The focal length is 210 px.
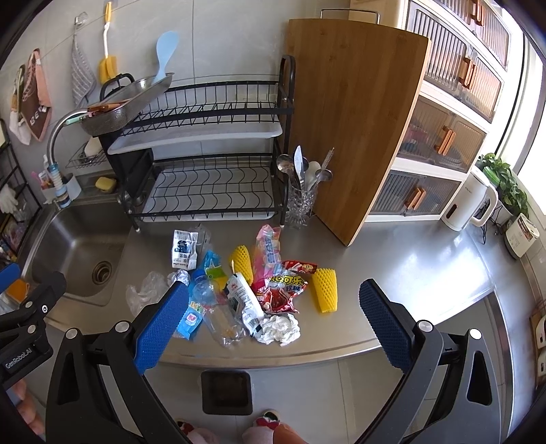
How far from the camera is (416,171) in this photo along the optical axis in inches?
17.47

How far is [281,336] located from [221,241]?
0.267 metres

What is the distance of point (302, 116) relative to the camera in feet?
1.511

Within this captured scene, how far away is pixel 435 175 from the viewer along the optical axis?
0.454 meters

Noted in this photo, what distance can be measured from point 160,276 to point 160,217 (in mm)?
167

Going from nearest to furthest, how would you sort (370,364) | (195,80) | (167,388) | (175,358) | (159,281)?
(175,358) < (159,281) < (195,80) < (167,388) < (370,364)

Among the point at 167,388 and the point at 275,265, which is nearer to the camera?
the point at 275,265

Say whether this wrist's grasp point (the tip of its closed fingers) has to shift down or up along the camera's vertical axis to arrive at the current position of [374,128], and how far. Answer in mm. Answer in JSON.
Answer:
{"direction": "up", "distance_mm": 207}

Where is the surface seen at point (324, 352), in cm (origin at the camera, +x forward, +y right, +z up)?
(34.4, 10.1, -24.9)

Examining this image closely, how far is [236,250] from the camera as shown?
1.474 ft

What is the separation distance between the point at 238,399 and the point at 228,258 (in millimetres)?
707

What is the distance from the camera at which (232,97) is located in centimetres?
51.1

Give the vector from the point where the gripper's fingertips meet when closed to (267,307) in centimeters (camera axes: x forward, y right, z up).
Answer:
(25.4, -1.1, -12.3)

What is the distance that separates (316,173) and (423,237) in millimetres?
442

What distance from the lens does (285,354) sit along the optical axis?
1.121ft

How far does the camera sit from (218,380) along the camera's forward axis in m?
0.719

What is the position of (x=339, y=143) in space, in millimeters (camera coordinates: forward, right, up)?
(402, 141, 170)

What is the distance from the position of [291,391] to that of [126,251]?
40.39 inches

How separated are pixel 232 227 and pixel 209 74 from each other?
427mm

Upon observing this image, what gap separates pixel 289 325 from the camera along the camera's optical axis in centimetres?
35.9

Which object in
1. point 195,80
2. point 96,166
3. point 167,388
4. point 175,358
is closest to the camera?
point 175,358

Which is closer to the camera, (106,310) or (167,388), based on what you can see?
(106,310)

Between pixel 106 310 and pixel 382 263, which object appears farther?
pixel 382 263

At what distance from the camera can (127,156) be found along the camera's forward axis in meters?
0.429

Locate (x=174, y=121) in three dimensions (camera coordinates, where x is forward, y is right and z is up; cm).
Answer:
(37.1, -20.7, 21.8)

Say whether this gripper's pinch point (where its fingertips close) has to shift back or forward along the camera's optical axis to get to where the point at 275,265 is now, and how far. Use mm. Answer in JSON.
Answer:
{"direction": "forward", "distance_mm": 291}

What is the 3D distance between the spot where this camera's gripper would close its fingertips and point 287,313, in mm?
288
